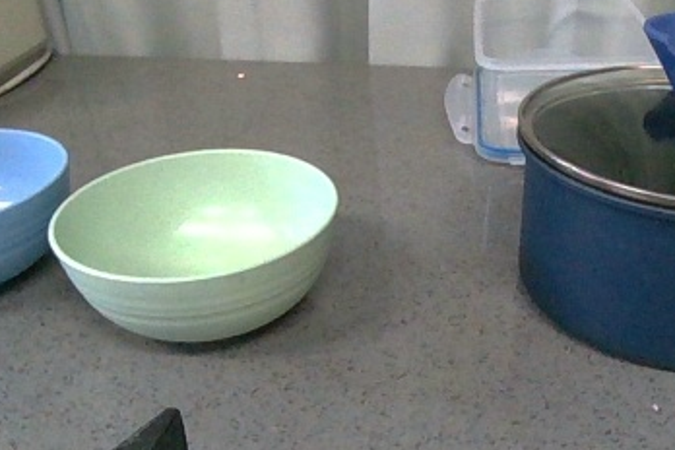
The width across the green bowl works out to 12.2 centimetres.
